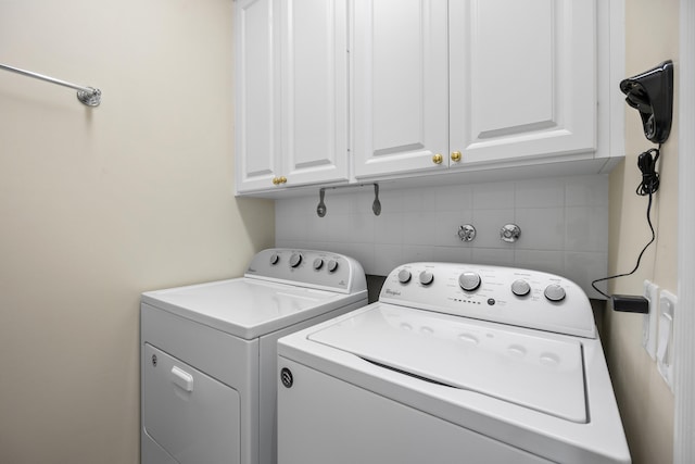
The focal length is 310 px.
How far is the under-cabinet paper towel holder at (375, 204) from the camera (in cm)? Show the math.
Edges: (316, 205), (381, 203)
Real span ≈ 29.7 cm
Span in pixels = √((381 − 316)² + (205 − 203)²) = 65 px
Depth = focal length × real span ÷ span in pixels = 310 × 29.7 ÷ 65 = 141.6 cm
